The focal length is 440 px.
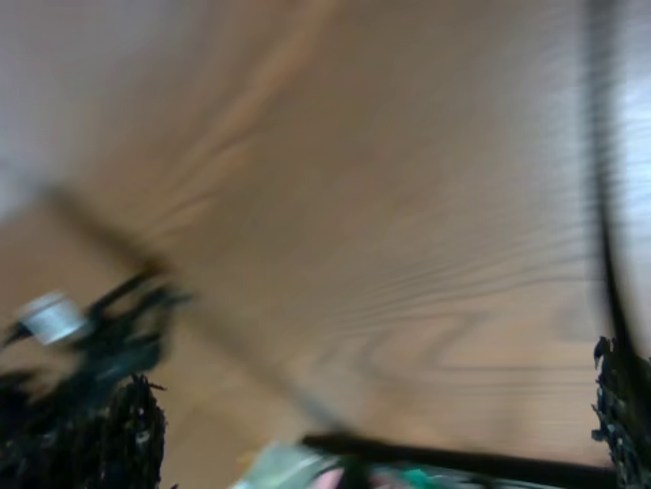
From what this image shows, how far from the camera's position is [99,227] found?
0.540 meters

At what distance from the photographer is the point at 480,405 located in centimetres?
37.8

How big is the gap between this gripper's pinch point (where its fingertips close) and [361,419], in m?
0.527

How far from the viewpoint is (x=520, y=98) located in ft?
0.553

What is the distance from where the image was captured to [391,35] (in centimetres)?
17.9

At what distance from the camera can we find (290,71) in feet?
0.723

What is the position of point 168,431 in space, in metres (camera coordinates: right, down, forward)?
(-0.364, 0.437, 1.060)

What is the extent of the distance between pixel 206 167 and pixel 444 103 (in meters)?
0.193

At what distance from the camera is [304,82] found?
221mm

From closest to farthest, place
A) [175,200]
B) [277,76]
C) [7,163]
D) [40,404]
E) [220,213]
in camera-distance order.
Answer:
1. [277,76]
2. [220,213]
3. [175,200]
4. [40,404]
5. [7,163]

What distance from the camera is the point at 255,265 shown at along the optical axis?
401mm

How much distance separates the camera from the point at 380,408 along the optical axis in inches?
20.25

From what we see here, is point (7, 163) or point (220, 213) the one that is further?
point (7, 163)

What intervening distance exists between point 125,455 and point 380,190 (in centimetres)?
18.9

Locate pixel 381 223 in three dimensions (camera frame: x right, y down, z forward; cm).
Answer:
(3.5, -1.3, 26.8)

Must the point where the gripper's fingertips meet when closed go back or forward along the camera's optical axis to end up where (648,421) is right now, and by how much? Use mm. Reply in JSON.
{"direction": "back", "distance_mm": 28}

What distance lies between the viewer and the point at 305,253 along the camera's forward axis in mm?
340

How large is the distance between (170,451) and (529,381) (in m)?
0.972

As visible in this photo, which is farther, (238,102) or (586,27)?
(238,102)

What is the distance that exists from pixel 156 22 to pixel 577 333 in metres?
0.295

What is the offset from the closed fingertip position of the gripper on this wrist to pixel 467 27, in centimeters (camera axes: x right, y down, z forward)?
(4.5, -11.6, 6.6)

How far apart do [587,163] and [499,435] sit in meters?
0.320

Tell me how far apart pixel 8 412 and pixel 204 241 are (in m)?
0.277

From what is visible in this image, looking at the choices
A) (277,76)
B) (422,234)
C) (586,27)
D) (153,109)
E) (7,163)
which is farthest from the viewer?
(7,163)

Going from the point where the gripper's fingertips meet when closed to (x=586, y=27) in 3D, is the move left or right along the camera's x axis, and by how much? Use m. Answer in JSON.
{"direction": "right", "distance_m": 0.080}

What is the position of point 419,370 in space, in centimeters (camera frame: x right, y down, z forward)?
(8.5, 11.2, 38.7)

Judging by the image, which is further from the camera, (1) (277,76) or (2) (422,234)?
(2) (422,234)
